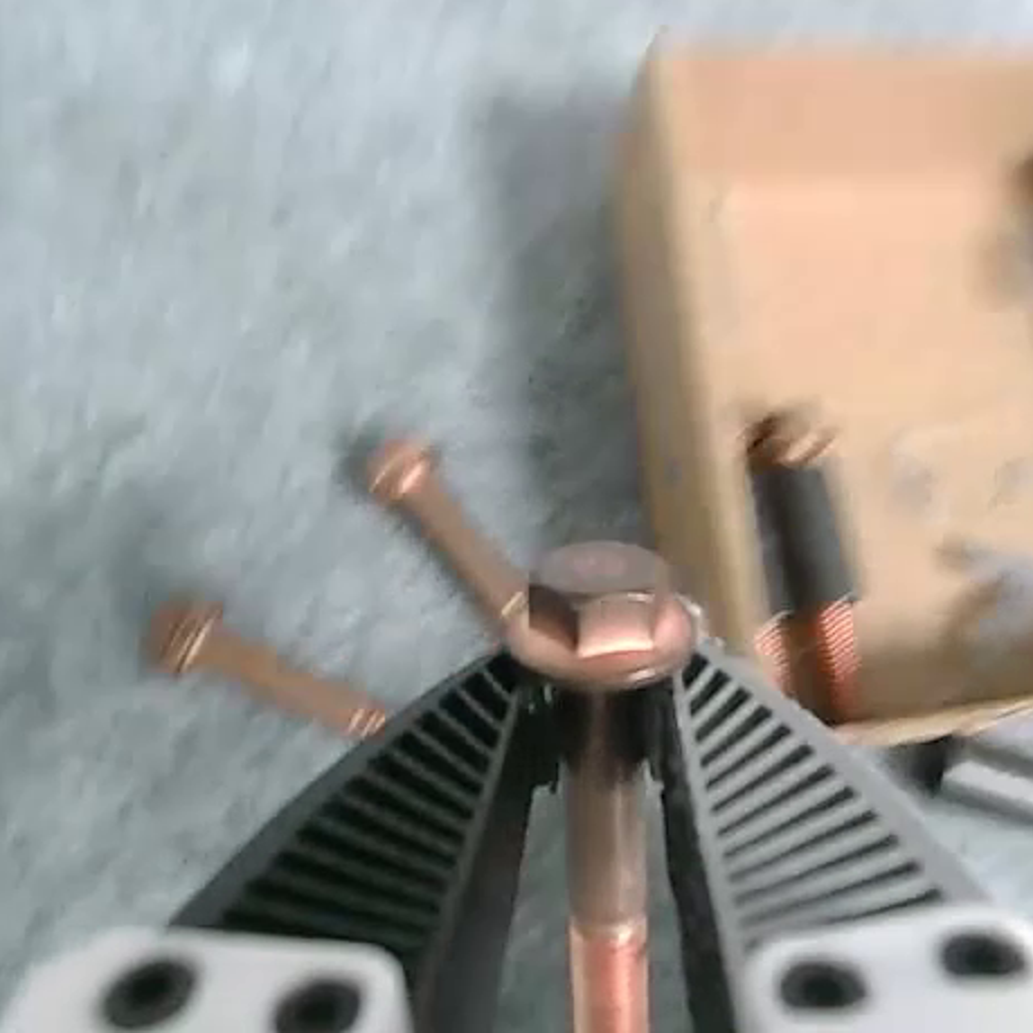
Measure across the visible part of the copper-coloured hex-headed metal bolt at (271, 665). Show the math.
Actual size ≈ 5.4 cm
Endpoints: (151, 622), (376, 703)
Size in the image = √((376 - 151)² + (703 - 622)²) = 239 px
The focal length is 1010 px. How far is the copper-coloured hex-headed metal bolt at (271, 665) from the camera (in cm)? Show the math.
Distance = focal length × actual size / size in the image = 1010 × 5.4 / 239 = 22.8 cm
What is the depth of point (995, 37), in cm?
35.2
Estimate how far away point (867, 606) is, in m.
0.27
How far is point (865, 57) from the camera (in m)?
0.26
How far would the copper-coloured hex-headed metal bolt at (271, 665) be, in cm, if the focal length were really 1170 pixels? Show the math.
Distance = focal length × actual size / size in the image = 1170 × 5.4 / 239 = 26.4 cm
